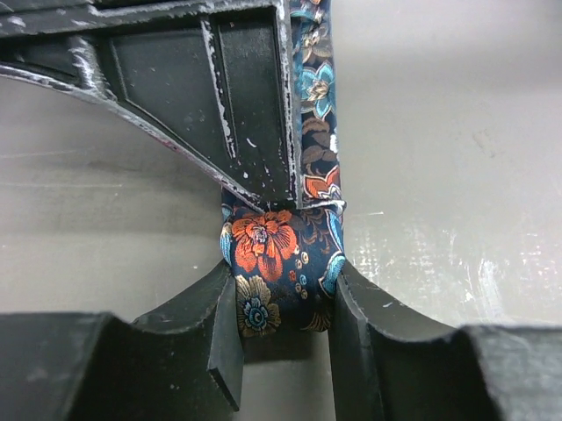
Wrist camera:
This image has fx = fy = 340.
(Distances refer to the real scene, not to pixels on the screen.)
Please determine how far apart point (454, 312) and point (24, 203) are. ~19.8 cm
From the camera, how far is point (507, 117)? ~19.0 cm
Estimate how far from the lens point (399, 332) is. ~6.2 cm
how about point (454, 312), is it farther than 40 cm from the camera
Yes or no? No
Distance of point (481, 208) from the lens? ~16.7 cm
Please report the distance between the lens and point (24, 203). ~15.6 cm
